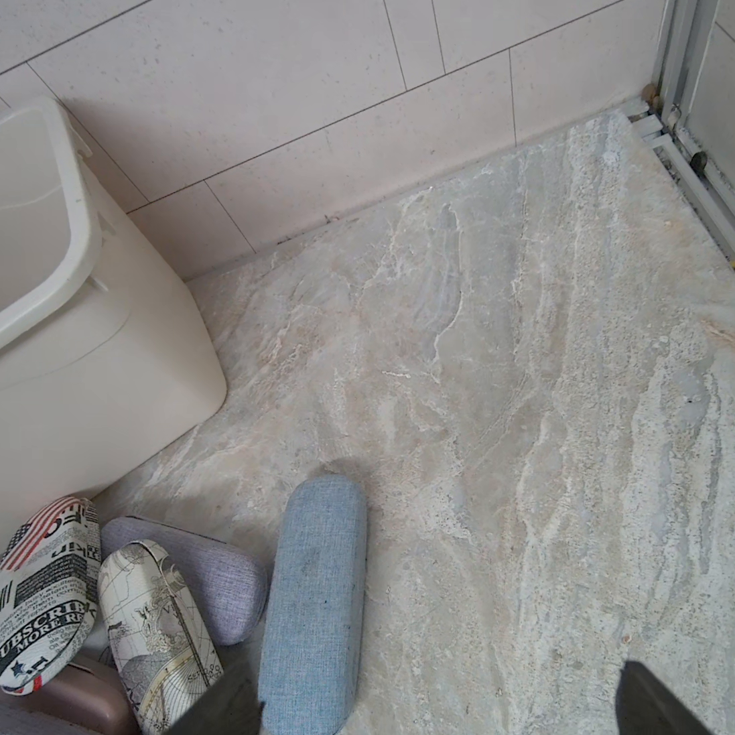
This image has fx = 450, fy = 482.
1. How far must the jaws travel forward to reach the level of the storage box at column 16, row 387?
I'd say 217 millimeters.
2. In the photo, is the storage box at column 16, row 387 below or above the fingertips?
In the photo, the storage box at column 16, row 387 is above the fingertips.
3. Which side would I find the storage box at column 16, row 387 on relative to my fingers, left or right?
Left, as far as I can tell.
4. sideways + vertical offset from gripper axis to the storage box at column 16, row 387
Go 281 millimeters left and 27 millimeters down.
